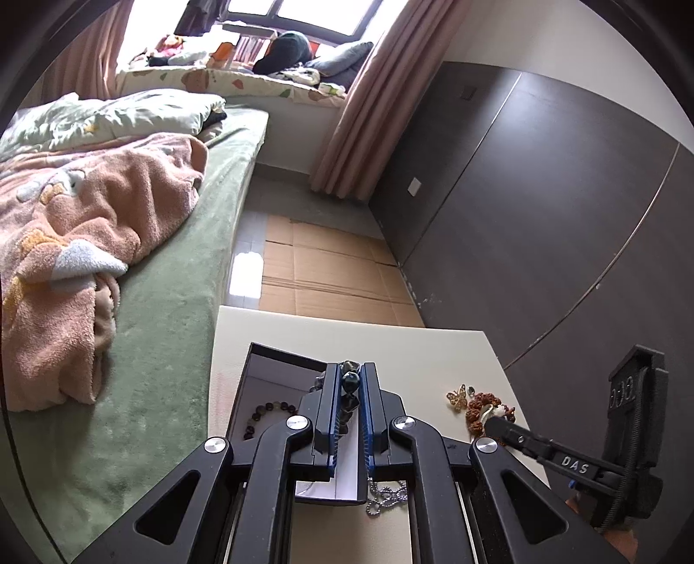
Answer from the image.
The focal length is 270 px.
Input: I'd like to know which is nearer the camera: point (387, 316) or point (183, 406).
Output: Point (183, 406).
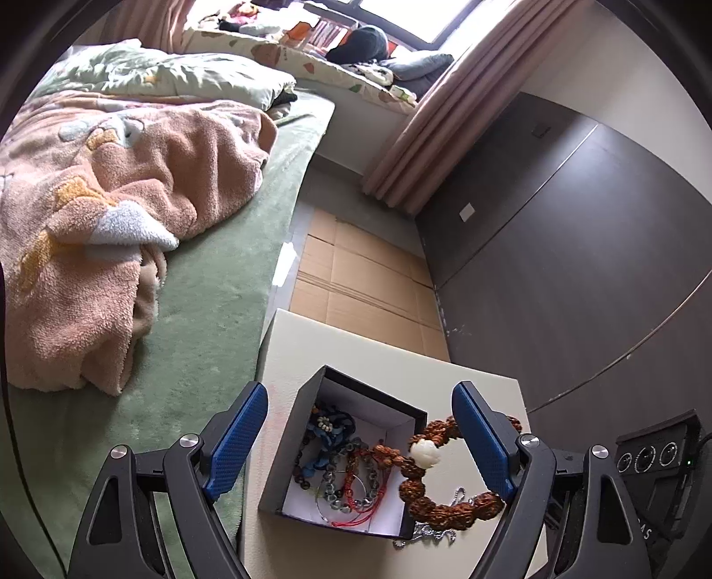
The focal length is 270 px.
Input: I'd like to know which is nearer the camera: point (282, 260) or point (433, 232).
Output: Point (282, 260).
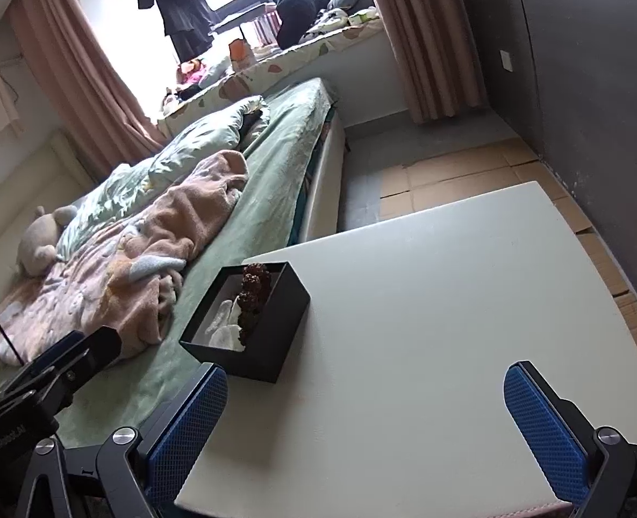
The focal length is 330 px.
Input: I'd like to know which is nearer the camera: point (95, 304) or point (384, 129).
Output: Point (95, 304).
